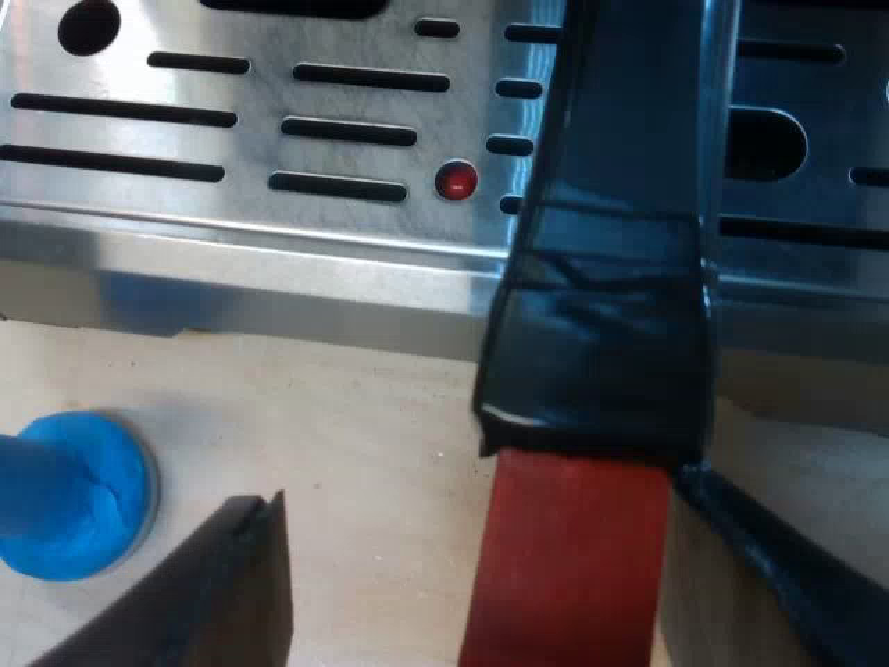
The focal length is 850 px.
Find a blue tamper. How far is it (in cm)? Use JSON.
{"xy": [70, 493], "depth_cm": 23.9}
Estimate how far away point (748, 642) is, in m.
0.088
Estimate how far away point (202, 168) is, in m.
0.227
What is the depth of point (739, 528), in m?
0.094
